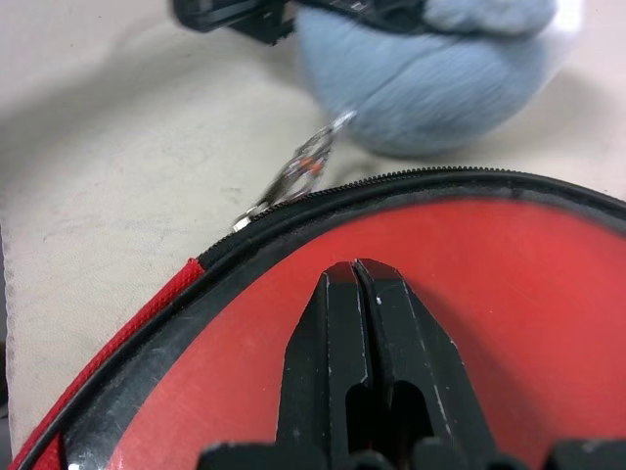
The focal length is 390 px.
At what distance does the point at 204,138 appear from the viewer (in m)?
0.17

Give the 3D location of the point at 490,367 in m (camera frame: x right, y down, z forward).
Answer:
(0.043, 0.032, 0.091)

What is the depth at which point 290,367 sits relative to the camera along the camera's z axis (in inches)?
2.58

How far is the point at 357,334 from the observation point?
68 mm

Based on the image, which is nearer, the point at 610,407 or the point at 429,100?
the point at 610,407

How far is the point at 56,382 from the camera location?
0.12 meters

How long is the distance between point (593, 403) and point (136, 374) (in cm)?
10.9

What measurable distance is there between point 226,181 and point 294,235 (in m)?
0.06

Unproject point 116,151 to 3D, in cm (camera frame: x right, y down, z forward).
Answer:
(-8.8, -3.8, 17.6)

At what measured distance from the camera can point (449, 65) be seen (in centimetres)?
11.2

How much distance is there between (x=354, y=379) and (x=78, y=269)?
123 millimetres

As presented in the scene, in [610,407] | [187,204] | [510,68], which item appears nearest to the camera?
[610,407]

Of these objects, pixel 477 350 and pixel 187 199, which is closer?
pixel 477 350

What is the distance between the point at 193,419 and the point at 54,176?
0.14 m

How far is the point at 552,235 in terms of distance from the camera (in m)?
0.11

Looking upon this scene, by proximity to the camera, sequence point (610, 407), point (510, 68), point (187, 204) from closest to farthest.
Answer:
point (610, 407), point (510, 68), point (187, 204)

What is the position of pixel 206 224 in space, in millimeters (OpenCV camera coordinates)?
(-38, -4, 145)

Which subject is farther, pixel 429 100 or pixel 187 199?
pixel 187 199

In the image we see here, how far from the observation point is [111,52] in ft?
0.74

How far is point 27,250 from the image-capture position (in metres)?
0.15

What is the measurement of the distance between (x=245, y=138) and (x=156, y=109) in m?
0.06

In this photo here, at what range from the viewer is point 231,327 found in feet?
0.33

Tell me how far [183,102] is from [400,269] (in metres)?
0.14
